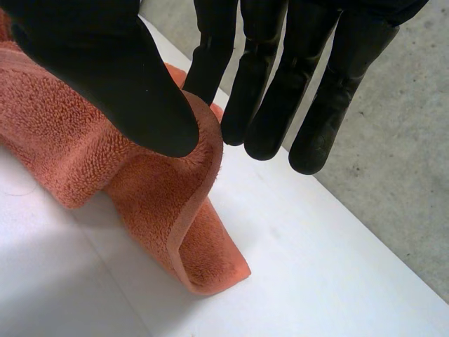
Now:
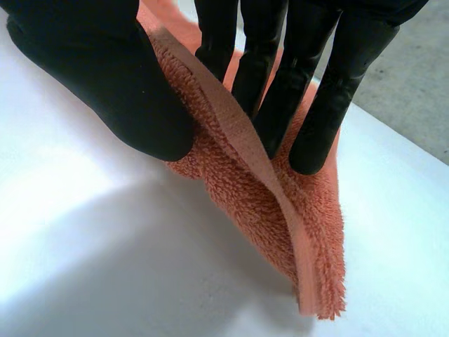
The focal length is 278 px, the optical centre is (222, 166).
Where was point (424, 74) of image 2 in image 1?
[394, 180]
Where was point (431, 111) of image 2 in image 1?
[398, 214]
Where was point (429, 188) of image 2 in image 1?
[395, 297]
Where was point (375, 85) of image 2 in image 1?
[351, 180]
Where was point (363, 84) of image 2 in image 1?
[340, 177]
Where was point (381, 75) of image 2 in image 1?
[357, 172]
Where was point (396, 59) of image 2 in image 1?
[371, 161]
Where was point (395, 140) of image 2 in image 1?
[365, 238]
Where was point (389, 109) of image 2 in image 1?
[361, 205]
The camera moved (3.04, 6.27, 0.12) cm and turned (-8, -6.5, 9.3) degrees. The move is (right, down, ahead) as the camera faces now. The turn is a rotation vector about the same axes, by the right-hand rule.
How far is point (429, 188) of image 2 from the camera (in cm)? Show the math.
Match in image 1: (395, 297)
Lens distortion: small
With the camera's turn undone = (395, 297) rotated by (8, 6.5, -9.3) degrees = (449, 229)
Parallax in y = 229 - 188 = 41 px
Pixels from centre = 229 - 166 = 63 px
Depth = (focal length × move down - pixels from centre × move ahead) / parallax = (278 × 6.27 - 63 × 0.12) / 41 = (1743.06 - 7.56) / 41 = 1735.5 / 41 = 42.3 cm
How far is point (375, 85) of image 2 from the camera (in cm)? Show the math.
Match in image 1: (351, 180)
Lens distortion: small
With the camera's turn undone = (351, 180) rotated by (8, 6.5, -9.3) degrees = (390, 116)
Parallax in y = 116 - 85 = 31 px
Pixels from centre = 116 - 166 = -50 px
Depth = (focal length × move down - pixels from centre × move ahead) / parallax = (278 × 6.27 - (-50) × 0.12) / 31 = (1743.06 - (-6)) / 31 = 1749.06 / 31 = 56.4 cm
